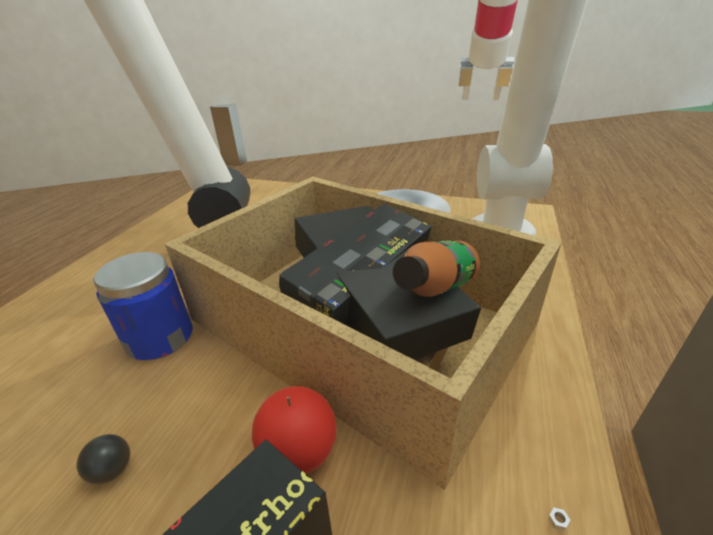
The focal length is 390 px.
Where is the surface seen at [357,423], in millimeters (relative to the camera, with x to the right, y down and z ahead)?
(1, 151, 378)

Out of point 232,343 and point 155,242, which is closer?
point 232,343

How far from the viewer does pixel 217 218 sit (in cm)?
60.7

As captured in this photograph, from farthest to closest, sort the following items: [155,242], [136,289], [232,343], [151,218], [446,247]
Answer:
[151,218], [155,242], [232,343], [136,289], [446,247]

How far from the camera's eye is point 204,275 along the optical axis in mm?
439

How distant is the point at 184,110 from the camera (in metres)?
0.54

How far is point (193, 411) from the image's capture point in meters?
0.41

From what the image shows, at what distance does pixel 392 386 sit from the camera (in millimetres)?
312

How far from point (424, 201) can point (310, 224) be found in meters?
0.37

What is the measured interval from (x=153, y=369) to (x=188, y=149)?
306mm

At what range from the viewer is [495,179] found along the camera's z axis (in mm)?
568

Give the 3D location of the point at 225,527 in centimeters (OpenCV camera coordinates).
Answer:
(-8.1, 16.2, 24.3)

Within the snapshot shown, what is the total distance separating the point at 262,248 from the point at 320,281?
204 mm

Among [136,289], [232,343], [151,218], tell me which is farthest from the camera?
[151,218]

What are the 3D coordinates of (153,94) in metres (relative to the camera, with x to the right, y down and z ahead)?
(-0.268, -0.228, 0.516)

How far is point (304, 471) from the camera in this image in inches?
12.77

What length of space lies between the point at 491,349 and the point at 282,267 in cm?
39.6

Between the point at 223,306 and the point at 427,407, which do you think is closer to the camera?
the point at 427,407

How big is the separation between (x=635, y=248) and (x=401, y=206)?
1782 millimetres

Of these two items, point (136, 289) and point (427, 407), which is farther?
point (136, 289)

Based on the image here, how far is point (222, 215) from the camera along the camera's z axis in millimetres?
605

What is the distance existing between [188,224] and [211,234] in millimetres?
316

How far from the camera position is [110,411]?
1.363 feet
